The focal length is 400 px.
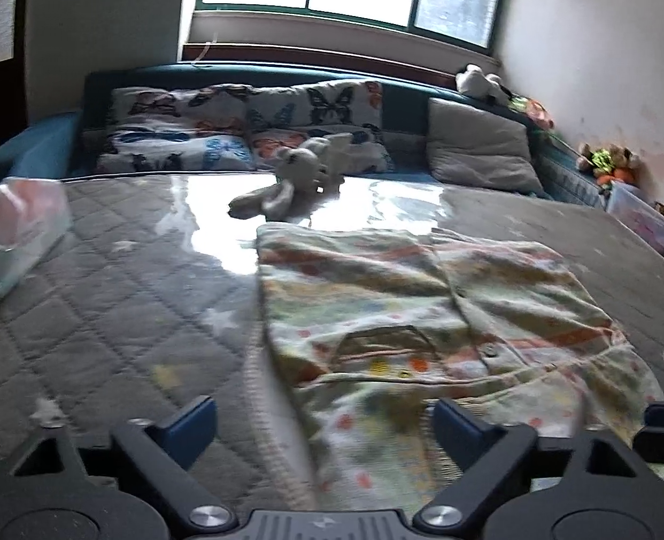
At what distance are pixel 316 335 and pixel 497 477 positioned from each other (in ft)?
0.662

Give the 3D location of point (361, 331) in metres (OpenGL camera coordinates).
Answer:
(0.020, -0.041, -0.267)

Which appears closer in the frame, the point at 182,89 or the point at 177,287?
the point at 177,287

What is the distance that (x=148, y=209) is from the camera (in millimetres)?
394

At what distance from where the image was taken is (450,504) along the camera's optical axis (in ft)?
0.195

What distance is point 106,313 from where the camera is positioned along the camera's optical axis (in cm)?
25.4

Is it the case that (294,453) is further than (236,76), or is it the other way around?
(236,76)

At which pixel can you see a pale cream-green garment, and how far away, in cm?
(437,314), 30.3 cm

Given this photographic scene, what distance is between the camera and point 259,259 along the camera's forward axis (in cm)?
32.3

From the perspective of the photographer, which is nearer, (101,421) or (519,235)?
(101,421)

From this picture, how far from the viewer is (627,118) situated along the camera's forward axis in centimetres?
153.3

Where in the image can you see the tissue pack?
(3,245)

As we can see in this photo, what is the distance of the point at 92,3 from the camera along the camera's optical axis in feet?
4.063

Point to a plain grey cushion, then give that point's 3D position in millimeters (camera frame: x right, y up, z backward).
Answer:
(478, 148), at (718, 608, -1808)

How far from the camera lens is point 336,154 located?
0.537 metres

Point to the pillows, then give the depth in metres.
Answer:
(238, 128), 1.531 metres

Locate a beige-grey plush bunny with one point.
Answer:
[292, 181]

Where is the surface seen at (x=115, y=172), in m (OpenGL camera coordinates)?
(-0.774, 0.367, -1.258)

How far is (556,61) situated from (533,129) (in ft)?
1.891

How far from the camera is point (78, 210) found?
376mm

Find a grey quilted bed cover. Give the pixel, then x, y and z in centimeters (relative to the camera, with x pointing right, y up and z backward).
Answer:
[100,304], at (-17.2, -2.3, -25.9)

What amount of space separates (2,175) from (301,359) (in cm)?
116.6

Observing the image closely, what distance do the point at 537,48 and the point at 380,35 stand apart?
3.445 feet
